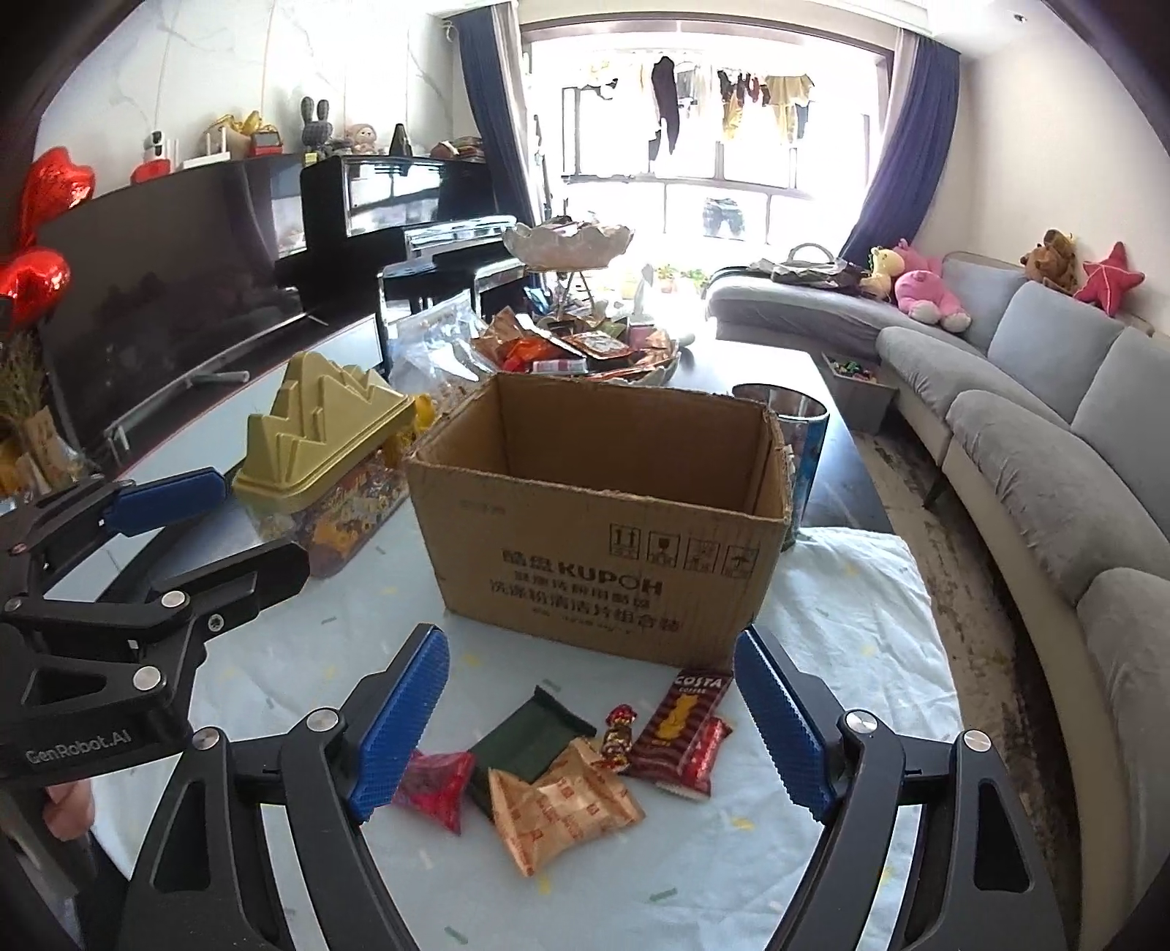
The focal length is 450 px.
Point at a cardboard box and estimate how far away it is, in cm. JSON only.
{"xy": [599, 527], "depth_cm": 24.3}
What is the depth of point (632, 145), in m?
2.970
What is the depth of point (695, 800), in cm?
22.6
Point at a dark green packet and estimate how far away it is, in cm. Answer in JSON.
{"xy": [530, 739], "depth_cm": 25.5}
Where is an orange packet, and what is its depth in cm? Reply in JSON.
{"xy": [559, 813], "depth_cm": 19.5}
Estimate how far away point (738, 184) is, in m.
2.973
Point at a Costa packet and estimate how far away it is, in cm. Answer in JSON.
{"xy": [683, 720], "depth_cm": 25.6}
